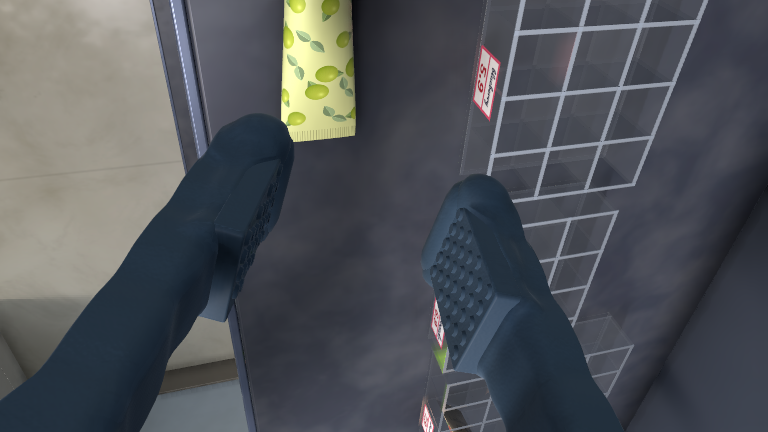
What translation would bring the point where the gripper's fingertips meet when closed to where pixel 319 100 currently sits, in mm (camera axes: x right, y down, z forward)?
(-23, -47, 112)

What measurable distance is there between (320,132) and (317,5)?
0.065 metres

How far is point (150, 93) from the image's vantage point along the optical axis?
125.1cm

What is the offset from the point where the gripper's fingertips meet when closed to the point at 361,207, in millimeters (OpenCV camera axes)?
(-7, -1, 168)

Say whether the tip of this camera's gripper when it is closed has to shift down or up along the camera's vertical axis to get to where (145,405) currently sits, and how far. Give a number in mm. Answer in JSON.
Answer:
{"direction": "down", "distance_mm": 29}

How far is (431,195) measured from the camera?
12.27 inches

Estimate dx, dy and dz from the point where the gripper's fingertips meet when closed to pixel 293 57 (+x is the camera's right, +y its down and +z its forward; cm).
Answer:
(-3.1, -6.0, 9.4)

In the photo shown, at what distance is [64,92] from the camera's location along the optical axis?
1200 millimetres

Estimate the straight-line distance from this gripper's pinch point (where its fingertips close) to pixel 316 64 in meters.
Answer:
0.115

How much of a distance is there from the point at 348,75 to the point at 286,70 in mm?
26

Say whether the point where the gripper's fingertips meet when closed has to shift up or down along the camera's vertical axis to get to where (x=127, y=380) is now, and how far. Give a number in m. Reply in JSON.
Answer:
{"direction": "down", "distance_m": 0.023}

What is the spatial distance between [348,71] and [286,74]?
0.085 feet

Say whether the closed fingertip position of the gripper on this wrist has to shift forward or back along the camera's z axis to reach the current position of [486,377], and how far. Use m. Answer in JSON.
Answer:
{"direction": "back", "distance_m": 0.026}

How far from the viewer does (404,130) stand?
0.280m

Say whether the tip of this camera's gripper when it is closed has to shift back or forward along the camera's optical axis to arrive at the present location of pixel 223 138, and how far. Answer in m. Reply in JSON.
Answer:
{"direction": "back", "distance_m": 0.020}

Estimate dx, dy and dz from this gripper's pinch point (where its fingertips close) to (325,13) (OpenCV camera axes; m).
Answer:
(-0.017, -0.073, 0.080)

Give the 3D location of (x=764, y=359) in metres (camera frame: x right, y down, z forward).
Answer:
(0.283, 0.107, 0.425)

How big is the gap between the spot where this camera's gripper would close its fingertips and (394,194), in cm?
16.9

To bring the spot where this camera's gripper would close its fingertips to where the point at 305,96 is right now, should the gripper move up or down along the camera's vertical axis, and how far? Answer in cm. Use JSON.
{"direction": "up", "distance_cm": 4.8}

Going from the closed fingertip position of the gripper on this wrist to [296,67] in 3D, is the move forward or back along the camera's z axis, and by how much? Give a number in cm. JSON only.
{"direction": "forward", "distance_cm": 9.7}
